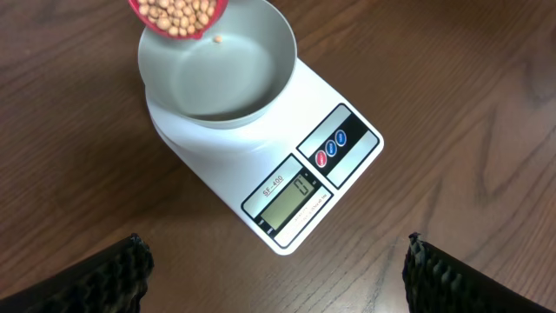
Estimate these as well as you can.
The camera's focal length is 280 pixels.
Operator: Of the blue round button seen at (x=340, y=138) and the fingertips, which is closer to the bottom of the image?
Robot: The fingertips are nearer the bottom of the image than the blue round button seen at (x=340, y=138).
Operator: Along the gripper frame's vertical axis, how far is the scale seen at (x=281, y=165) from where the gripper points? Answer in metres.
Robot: The TCP, moving up or down in the gripper's own frame to center on the scale seen at (x=281, y=165), needs to go 0.049 m down.
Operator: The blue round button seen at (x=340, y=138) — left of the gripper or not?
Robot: Nope
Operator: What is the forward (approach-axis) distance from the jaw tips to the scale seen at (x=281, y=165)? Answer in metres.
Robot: Estimated 0.157 m.
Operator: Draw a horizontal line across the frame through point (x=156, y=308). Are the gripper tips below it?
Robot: Nope.
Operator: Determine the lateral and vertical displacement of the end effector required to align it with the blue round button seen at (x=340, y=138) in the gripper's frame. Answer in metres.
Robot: The gripper should go 0.058 m to the right and 0.032 m down.
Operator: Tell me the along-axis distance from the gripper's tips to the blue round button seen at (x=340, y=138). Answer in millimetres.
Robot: I'd say 182 mm.
